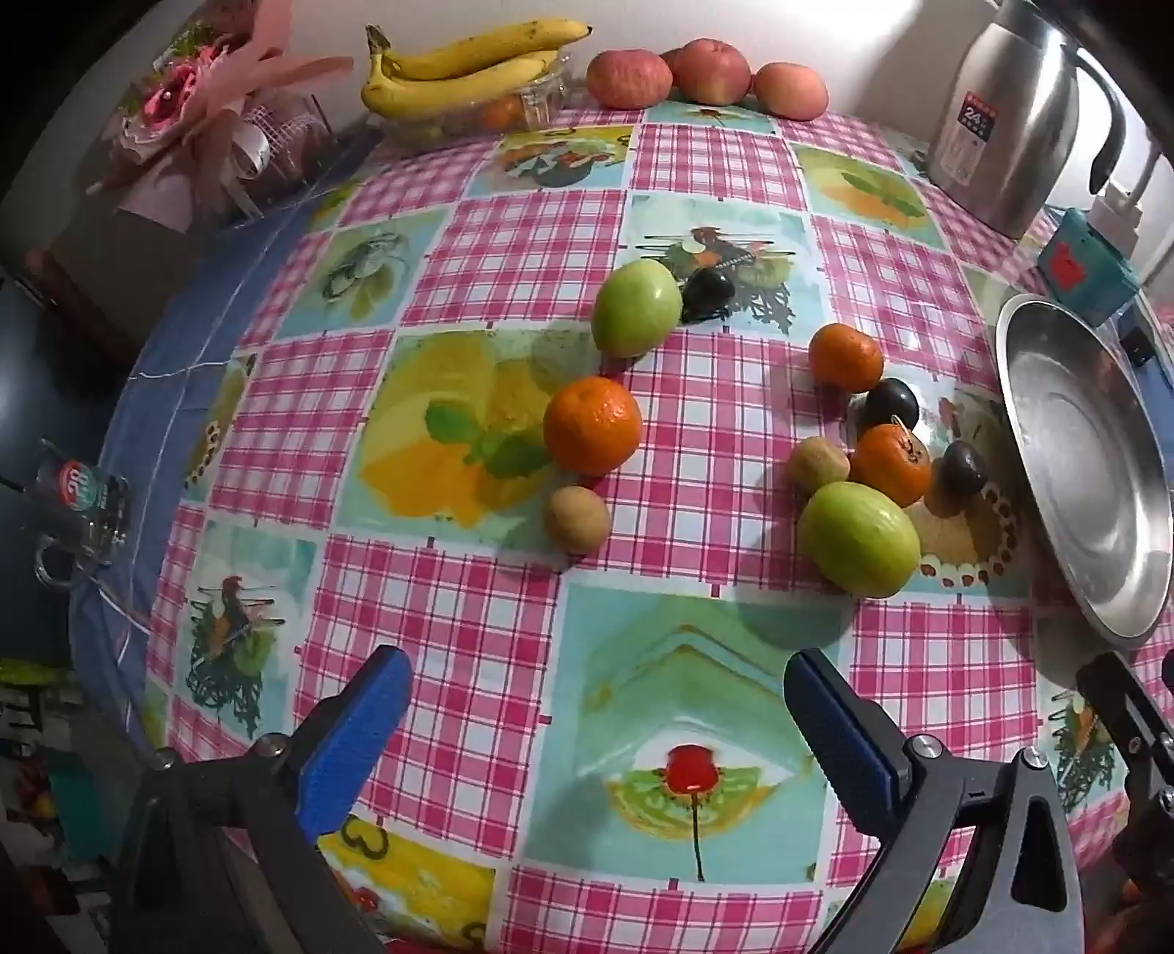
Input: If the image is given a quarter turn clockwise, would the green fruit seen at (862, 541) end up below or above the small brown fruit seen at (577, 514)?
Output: Below
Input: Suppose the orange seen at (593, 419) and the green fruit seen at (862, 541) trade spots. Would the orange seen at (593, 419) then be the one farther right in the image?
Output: Yes
